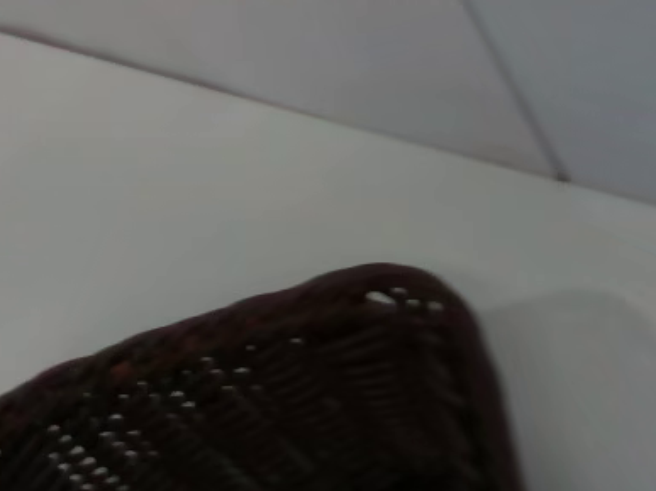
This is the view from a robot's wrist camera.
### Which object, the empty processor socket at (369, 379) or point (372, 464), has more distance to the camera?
not visible

